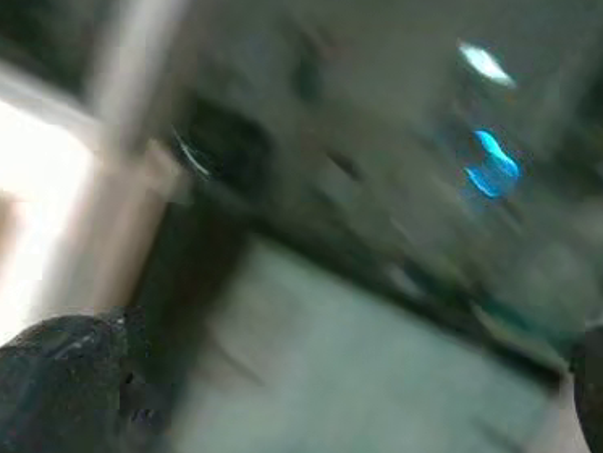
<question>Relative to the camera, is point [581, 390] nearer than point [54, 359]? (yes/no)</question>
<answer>No</answer>
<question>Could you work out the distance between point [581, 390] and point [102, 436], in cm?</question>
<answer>7.2 cm</answer>
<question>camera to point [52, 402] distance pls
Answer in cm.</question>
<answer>7.1 cm</answer>
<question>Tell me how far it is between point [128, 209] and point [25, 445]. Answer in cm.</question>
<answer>77.5 cm</answer>
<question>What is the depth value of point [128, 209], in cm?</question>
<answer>81.6 cm</answer>
